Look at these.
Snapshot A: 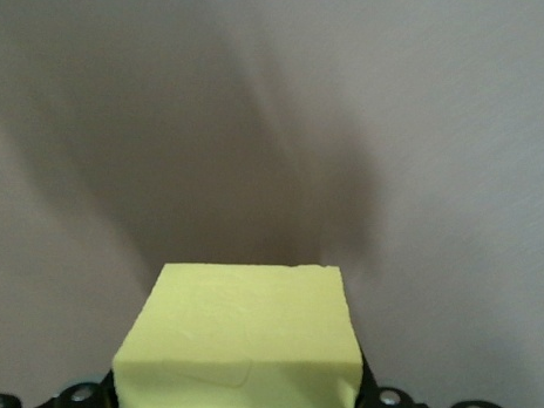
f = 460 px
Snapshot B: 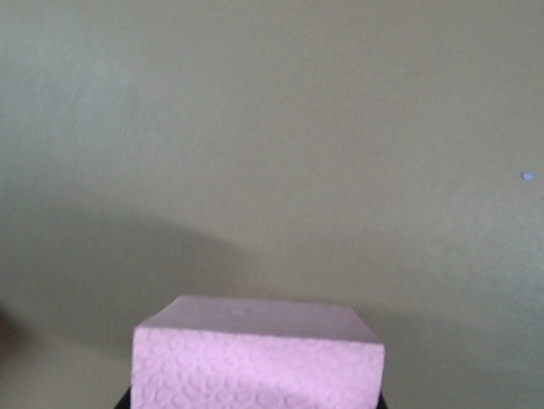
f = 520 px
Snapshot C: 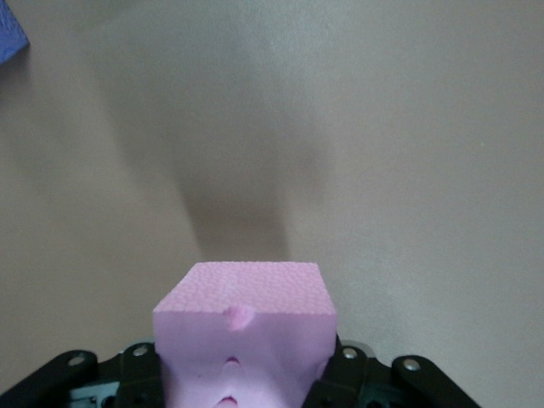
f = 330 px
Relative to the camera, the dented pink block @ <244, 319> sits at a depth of 10.5 cm.
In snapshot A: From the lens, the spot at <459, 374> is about 18.8 cm away.
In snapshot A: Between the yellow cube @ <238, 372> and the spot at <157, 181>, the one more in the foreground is the yellow cube @ <238, 372>.
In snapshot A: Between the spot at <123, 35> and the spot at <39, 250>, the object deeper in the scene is the spot at <39, 250>.
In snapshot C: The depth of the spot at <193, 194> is 24.0 cm.
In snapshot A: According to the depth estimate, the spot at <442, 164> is 16.4 cm from the camera.
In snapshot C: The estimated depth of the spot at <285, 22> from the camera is 21.6 cm.
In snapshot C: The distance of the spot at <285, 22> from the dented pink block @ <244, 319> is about 19.4 cm.
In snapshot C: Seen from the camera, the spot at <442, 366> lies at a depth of 24.3 cm.
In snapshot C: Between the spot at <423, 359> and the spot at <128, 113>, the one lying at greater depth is the spot at <128, 113>.
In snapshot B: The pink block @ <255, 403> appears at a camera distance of 11.8 cm.
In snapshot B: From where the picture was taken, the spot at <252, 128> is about 26.0 cm away.
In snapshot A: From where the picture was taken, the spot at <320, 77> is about 16.3 cm away.
